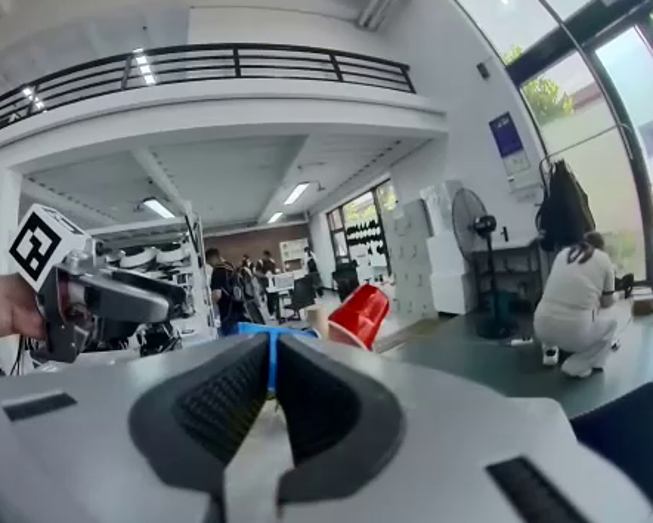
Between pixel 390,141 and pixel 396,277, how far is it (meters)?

It's about 2.24 m.

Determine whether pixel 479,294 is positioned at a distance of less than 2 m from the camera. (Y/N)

N

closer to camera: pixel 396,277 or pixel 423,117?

The closer one is pixel 423,117.

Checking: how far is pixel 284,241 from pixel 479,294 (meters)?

The distance is about 4.46 m.

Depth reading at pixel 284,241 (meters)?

It's about 5.78 m away.

